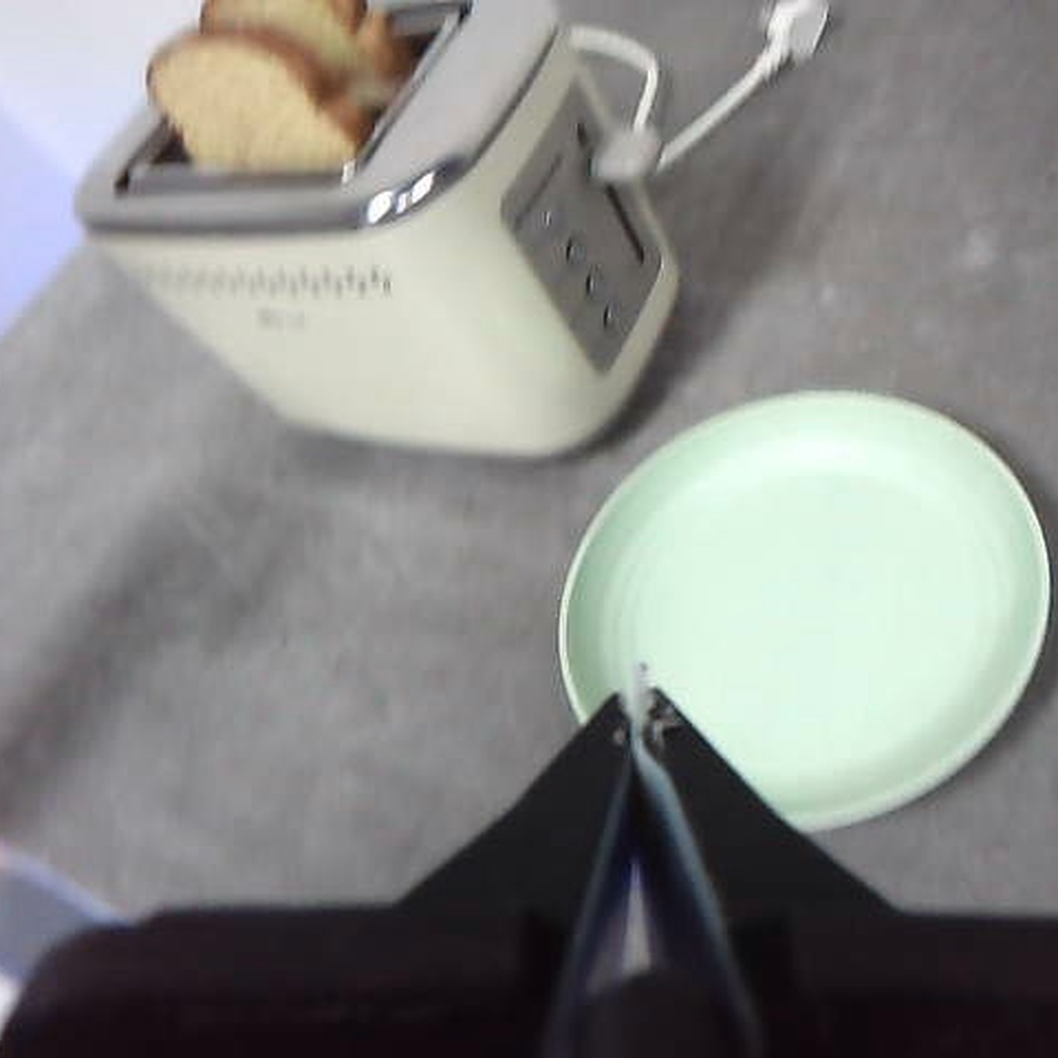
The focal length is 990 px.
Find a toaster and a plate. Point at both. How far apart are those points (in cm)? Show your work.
Toaster: at (457, 292), depth ≈ 40.6 cm
Plate: at (821, 567), depth ≈ 41.9 cm
Gap across the image ≈ 18.9 cm
Depth gap = 41.9 - 40.6 = 1.3 cm
Distance = √(gap across the image² + depth gap²) = √(18.9² + 1.3²) = 18.9 cm
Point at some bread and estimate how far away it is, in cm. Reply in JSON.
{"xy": [252, 104], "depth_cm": 41.4}
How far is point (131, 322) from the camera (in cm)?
75.2
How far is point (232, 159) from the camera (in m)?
0.434
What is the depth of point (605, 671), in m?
0.423
